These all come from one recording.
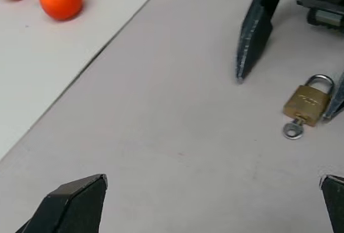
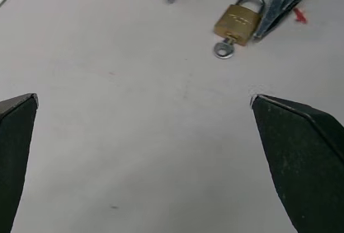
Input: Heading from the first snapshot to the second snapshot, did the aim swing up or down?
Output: down
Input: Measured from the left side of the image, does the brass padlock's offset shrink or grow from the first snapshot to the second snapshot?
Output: shrink
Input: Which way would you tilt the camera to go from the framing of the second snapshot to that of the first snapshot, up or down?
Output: up
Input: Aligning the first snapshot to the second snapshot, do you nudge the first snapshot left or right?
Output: left
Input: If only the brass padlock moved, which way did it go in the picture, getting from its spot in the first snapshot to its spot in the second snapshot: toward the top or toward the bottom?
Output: toward the top
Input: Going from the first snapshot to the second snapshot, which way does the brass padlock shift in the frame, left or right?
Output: left
